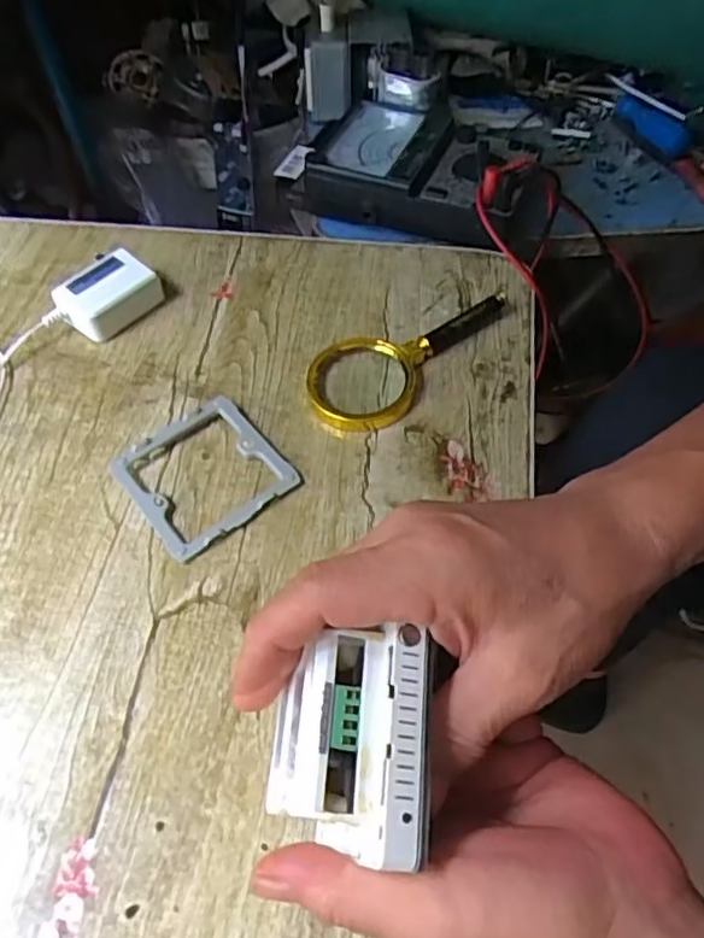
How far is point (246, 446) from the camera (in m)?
0.40
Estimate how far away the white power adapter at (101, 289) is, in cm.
48.0
